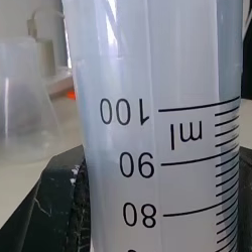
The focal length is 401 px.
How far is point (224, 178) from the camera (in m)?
0.081
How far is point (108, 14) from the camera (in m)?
0.075
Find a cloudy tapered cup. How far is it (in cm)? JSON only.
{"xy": [18, 99], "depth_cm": 43.8}
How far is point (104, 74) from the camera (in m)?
0.077
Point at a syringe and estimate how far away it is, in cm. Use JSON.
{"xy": [152, 134], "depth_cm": 7.6}
